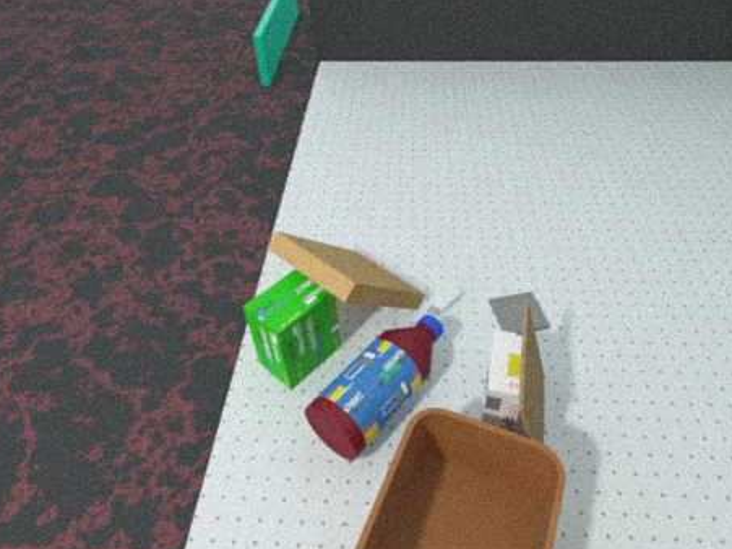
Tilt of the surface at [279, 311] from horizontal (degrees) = 0°
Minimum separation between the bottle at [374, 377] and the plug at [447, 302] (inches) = 1.5 in
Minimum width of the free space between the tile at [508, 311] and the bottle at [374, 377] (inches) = 3.2 in
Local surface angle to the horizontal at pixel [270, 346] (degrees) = 90°
